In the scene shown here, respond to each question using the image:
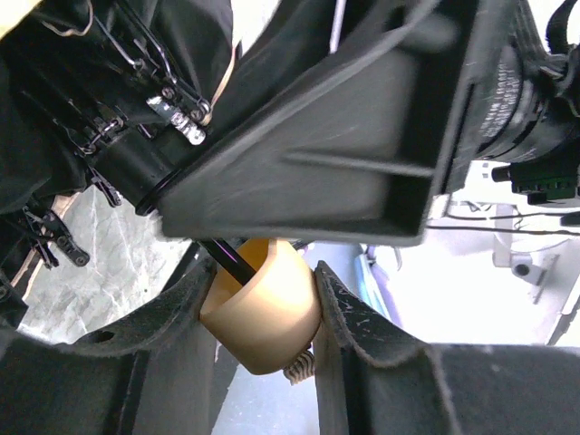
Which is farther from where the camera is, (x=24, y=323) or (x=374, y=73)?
(x=24, y=323)

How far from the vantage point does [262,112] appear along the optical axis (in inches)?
3.95

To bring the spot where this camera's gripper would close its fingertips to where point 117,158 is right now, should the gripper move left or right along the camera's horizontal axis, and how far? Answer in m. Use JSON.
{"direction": "left", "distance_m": 0.037}

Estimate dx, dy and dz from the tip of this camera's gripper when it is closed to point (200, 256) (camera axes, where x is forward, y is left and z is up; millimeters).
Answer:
(159, 63, -13)

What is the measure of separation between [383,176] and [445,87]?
0.031 meters

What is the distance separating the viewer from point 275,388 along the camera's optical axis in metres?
0.423

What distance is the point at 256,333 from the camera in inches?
4.15

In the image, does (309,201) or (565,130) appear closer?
(309,201)

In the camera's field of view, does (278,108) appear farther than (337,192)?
No

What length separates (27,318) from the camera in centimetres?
18.7

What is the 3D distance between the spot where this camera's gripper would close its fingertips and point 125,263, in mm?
134

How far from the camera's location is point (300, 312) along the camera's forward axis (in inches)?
4.31

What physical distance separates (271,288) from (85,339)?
0.047 metres

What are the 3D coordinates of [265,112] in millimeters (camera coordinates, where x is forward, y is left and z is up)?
(99, 6, 26)

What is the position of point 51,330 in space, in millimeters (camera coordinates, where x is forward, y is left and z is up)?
(198, 123, -58)

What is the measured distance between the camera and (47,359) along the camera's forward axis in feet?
0.131

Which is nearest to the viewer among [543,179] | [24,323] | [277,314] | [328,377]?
[328,377]

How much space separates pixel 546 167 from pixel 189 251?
0.241m

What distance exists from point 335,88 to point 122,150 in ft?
0.192

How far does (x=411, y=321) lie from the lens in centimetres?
74.6

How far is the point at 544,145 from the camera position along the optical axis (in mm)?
192

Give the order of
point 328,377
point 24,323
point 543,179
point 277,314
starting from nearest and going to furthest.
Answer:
point 328,377
point 277,314
point 24,323
point 543,179

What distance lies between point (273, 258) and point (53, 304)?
151 mm

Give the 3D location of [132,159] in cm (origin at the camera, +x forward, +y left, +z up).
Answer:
(10.0, 4.1, 1.5)

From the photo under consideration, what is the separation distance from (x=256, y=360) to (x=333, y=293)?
0.095 feet

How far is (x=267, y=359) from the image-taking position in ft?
0.358

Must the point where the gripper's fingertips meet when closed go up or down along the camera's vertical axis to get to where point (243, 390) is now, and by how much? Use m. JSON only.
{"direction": "down", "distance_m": 0.142}
